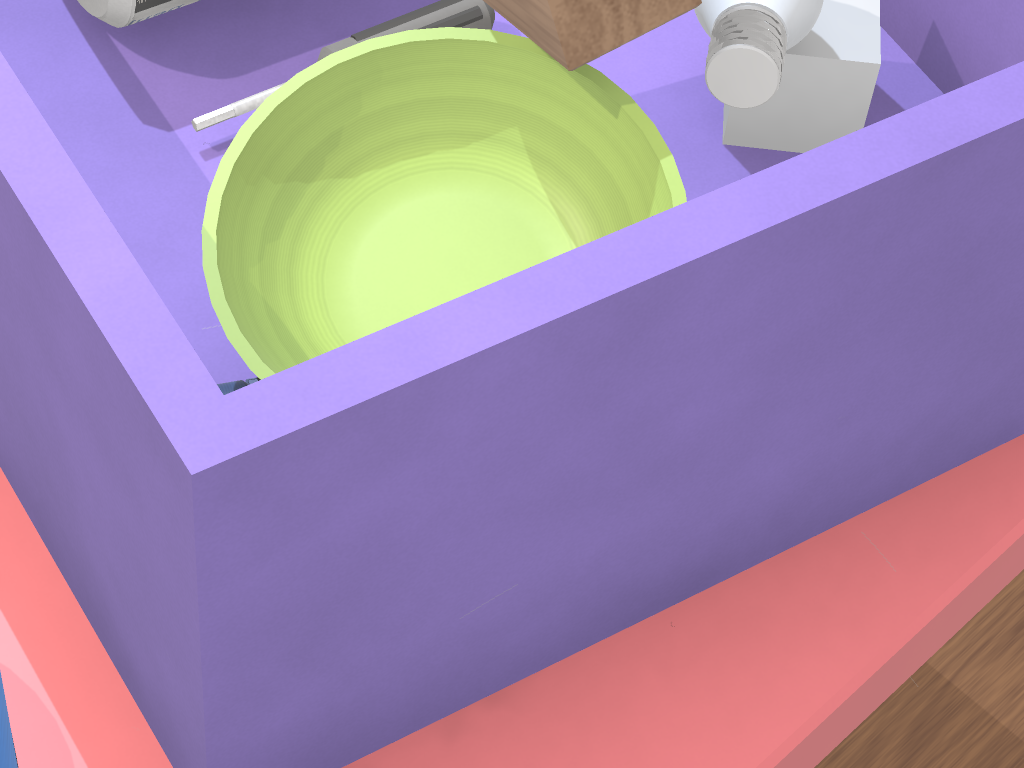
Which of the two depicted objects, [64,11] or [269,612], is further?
[64,11]

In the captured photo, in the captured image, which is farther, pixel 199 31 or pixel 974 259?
pixel 199 31

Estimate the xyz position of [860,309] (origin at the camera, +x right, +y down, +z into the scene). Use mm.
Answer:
(65, -14, 460)

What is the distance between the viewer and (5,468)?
0.518 metres

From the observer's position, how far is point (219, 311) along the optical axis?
0.499 meters

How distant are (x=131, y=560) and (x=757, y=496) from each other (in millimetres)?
131

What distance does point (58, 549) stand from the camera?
1.641 ft

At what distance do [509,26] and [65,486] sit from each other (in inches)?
7.77

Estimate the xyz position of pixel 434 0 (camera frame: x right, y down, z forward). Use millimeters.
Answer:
(-19, -96, 614)

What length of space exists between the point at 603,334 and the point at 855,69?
0.177 m

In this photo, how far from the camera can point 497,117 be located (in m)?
0.535

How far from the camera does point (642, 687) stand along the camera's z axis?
0.503 m

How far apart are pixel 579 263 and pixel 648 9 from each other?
4.73 inches

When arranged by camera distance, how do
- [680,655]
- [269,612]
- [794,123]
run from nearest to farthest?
[269,612] < [680,655] < [794,123]

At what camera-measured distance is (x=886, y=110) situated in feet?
1.975

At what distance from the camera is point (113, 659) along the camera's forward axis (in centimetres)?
49.3

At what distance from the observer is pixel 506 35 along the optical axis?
529 mm
